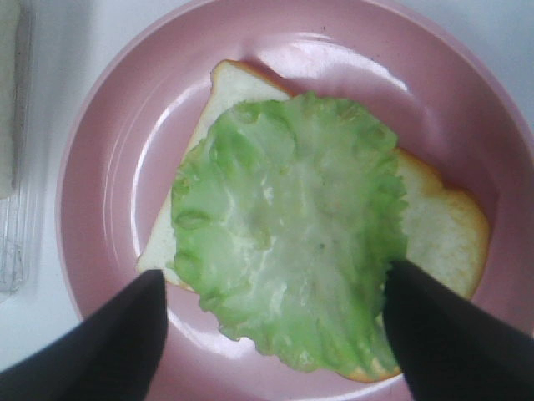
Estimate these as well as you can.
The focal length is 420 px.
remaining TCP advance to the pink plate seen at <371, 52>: 3.1 inches
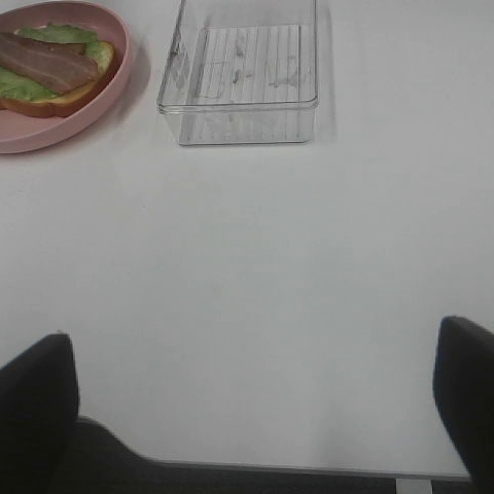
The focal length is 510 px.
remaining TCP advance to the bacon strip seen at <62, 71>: 15.6 inches
